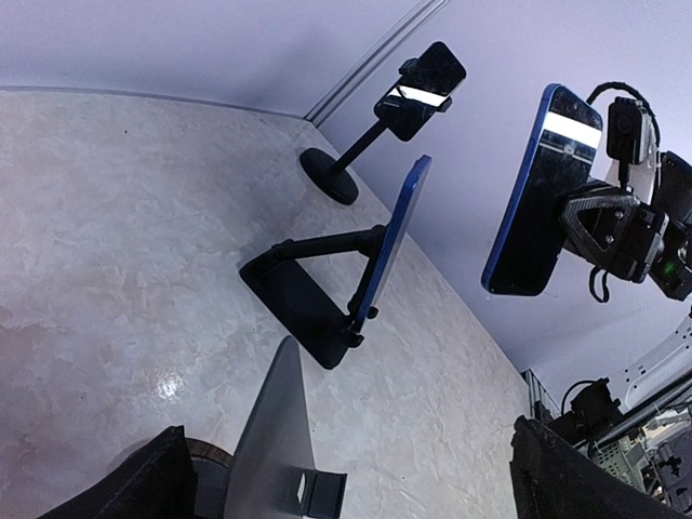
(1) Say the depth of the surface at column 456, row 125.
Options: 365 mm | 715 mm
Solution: 715 mm
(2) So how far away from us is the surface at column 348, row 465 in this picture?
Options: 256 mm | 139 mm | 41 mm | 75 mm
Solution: 256 mm
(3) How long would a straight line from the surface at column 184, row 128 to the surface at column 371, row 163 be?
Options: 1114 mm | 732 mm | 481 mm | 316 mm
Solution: 481 mm
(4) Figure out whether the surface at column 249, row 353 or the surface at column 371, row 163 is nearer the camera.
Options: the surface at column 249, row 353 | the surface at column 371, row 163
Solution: the surface at column 249, row 353
